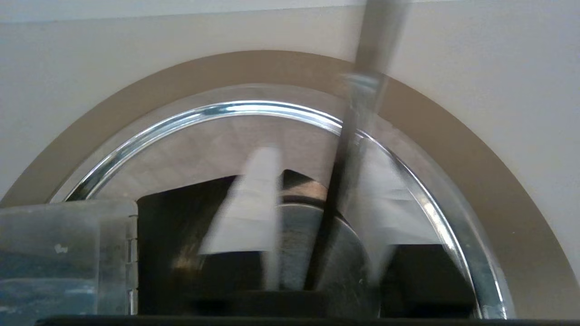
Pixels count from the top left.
The range from the camera to the spot at (520,50) is one hundred sixty-two millimetres.
The range from the camera to the spot at (511,261) is one hundred twenty-five millimetres.
The range from the camera to the spot at (176,128) is one hundred eighty-three millimetres.
